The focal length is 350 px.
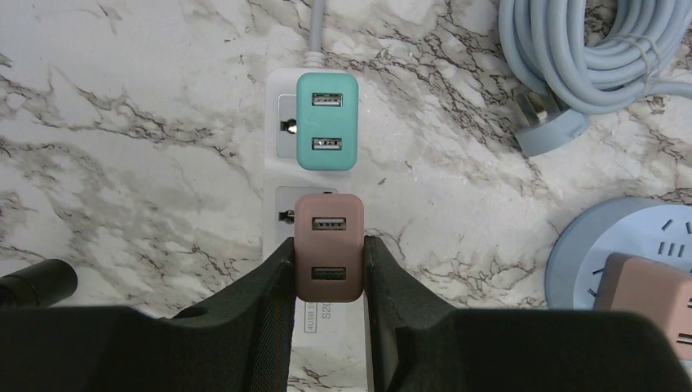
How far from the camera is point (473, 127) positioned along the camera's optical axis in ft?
0.73

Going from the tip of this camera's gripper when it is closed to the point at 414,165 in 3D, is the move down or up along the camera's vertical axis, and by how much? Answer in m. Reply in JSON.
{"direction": "up", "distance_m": 0.041}

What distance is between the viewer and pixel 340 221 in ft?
0.43

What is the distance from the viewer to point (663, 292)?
170 mm

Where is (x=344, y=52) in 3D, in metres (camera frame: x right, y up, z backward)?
(-0.003, 0.090, -0.215)

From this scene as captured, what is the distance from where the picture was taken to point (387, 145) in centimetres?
22.4

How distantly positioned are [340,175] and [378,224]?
4.0 cm

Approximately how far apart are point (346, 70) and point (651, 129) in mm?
202

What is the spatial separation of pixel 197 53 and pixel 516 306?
264mm

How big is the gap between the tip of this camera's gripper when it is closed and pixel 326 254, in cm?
1.7

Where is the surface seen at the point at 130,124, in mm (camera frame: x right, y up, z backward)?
(-135, 47, -216)

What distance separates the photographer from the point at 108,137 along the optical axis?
0.22 metres

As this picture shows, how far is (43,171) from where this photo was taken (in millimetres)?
218

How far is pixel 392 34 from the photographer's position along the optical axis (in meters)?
0.21

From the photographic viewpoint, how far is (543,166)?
0.23m

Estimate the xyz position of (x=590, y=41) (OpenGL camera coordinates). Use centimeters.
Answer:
(15.1, 10.0, -21.9)

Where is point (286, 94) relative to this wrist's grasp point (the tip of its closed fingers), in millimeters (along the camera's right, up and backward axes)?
(-26, 75, -38)

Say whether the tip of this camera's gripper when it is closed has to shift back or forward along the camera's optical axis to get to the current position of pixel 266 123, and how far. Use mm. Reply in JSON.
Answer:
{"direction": "forward", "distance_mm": 59}

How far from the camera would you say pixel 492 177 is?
229mm

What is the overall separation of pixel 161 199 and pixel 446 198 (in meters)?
0.18

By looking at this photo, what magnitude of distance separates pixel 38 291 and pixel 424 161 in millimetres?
243

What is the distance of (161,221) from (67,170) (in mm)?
65
